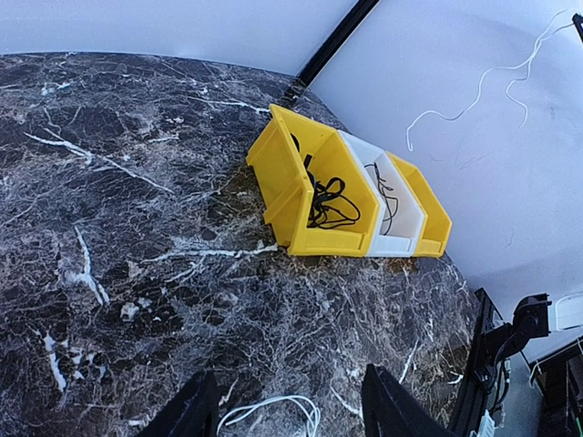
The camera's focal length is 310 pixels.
Which is the far one, pixel (102, 67) or pixel (13, 249)?
Options: pixel (102, 67) | pixel (13, 249)
=> pixel (102, 67)
Work out how far pixel (306, 299) is from pixel (13, 249).
Options: 14 centimeters | 19 centimeters | 27 centimeters
=> 27 centimeters
What's the distance to pixel (148, 330) from the camera position?
Options: 21 centimeters | 37 centimeters
=> 21 centimeters
